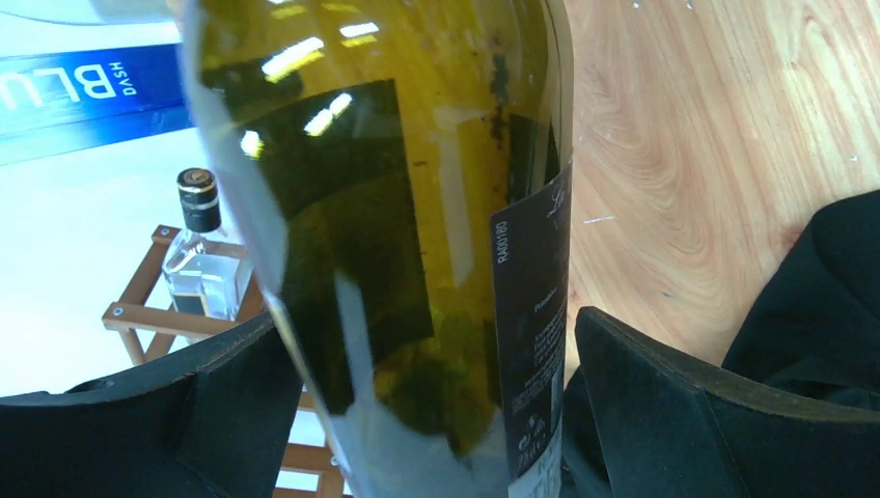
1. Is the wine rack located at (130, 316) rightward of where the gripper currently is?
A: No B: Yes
A
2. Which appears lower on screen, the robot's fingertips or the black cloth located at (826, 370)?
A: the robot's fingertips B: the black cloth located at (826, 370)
B
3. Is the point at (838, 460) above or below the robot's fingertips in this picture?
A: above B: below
B
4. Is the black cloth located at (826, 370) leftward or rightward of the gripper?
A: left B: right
B
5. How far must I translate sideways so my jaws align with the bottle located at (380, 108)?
9 millimeters left.
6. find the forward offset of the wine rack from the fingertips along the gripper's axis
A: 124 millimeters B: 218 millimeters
A
